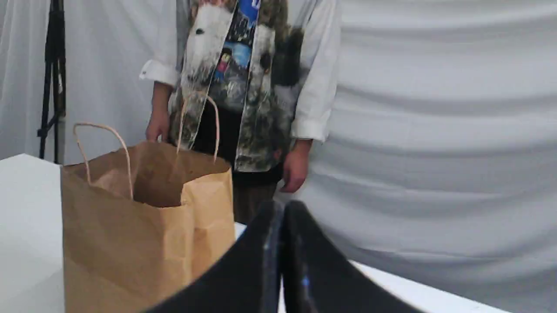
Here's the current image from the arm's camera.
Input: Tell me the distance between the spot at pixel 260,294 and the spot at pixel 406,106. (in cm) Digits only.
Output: 83.7
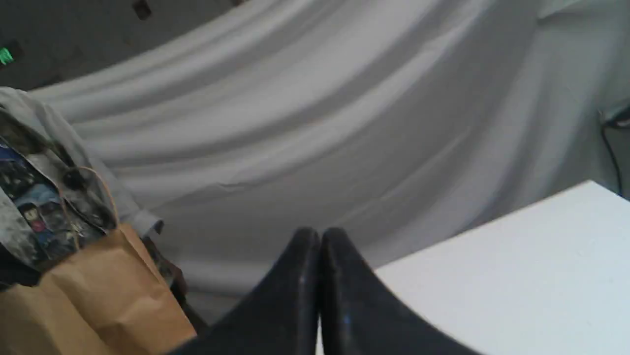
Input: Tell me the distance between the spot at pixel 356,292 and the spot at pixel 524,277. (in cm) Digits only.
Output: 60.2
